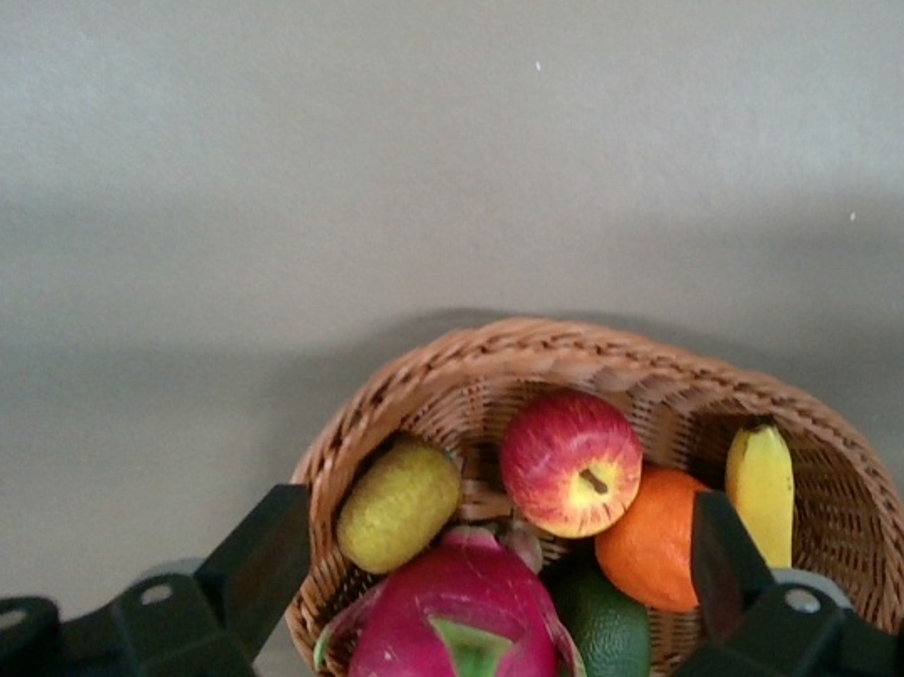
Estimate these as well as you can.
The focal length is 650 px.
Prompt: Seen from the camera, which direction should I sweep my arm to get from the banana at x=762, y=490 over to the apple at x=571, y=461: right or left?
Response: Left.

Prompt: If x runs from the photo's left edge rightward, is the apple at x=571, y=461's x minus the yellow-green fruit at x=398, y=505's x positive?
Response: Yes.

Prompt: In the camera's image, would moving the banana at x=762, y=490 straight to the right head it toward the yellow-green fruit at x=398, y=505?
Response: No.

